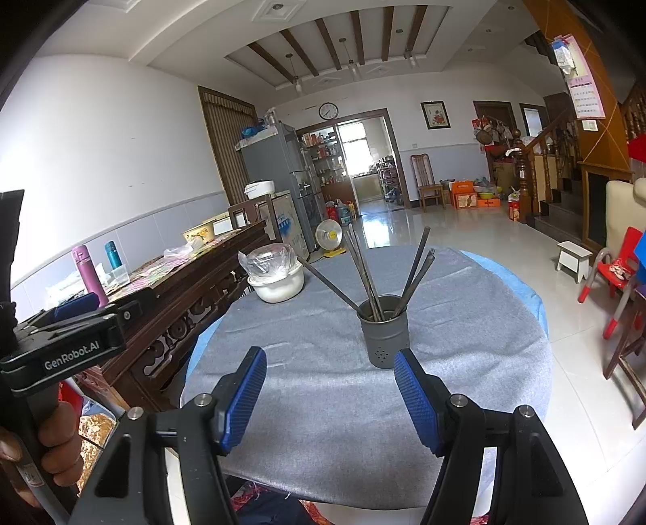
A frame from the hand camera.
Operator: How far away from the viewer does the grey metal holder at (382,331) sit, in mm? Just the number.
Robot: 356
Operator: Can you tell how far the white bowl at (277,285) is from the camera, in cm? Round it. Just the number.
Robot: 70
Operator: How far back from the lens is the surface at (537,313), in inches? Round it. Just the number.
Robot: 14
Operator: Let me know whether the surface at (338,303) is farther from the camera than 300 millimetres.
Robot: yes
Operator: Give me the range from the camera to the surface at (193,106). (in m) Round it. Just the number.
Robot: 1.93
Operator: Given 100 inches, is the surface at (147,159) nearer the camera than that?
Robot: yes
